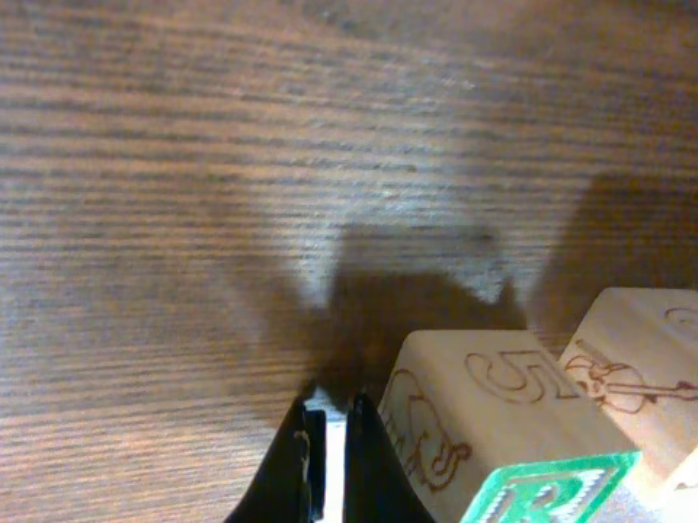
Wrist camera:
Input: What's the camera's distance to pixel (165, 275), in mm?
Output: Approximately 71 mm.
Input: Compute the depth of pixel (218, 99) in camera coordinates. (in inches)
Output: It's roughly 2.4 in from the lens.
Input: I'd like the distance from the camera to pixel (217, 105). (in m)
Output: Its depth is about 0.061 m.
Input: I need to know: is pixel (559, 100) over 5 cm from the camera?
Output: yes
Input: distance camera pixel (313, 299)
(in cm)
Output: Roughly 8.2 cm.
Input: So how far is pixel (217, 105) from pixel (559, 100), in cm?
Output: Roughly 5.3 cm.
